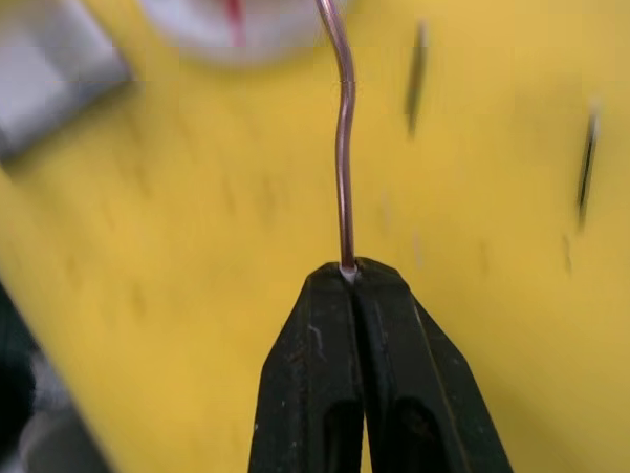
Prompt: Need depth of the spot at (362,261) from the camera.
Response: Approx. 91 mm

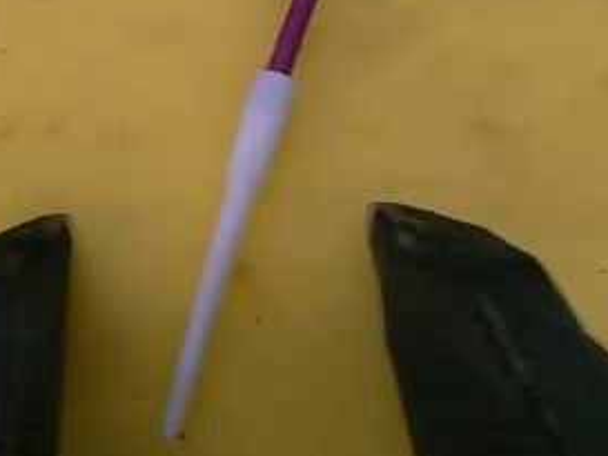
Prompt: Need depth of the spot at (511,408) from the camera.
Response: Approx. 72 mm

